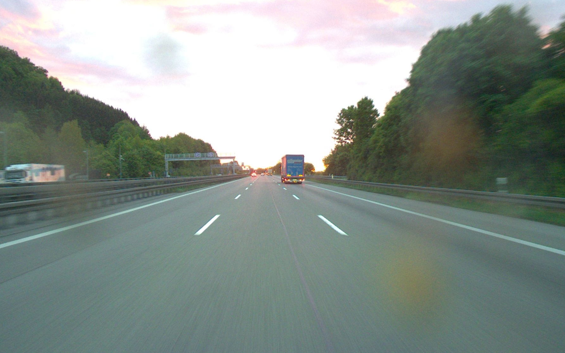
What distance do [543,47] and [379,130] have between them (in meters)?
26.9

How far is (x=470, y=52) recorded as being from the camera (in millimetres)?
32421

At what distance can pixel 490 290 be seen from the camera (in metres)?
6.98

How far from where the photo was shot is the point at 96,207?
2233cm

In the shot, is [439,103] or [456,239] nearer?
[456,239]

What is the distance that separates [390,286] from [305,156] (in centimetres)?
6484

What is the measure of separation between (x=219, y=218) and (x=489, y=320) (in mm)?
13241

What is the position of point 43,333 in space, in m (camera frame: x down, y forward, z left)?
(1.50, 5.11, 2.38)

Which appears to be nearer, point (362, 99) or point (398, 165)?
point (398, 165)

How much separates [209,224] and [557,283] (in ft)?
34.8

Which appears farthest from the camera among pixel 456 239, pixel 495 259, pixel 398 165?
pixel 398 165

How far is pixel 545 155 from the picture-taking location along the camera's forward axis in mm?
25083

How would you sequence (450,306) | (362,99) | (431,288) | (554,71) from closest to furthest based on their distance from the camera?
(450,306) < (431,288) < (554,71) < (362,99)

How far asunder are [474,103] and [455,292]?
26468 millimetres

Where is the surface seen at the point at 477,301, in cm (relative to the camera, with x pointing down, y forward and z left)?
(149, 643, -243)

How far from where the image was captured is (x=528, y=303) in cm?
630

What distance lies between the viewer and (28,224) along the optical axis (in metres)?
16.5

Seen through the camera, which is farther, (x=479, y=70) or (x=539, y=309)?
(x=479, y=70)

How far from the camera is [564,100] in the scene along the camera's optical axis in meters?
23.5

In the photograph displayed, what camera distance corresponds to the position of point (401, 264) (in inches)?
356

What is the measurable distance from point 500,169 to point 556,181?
569 cm

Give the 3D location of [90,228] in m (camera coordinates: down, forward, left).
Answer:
(1.48, 15.32, 5.74)

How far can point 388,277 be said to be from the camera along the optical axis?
7.89 metres
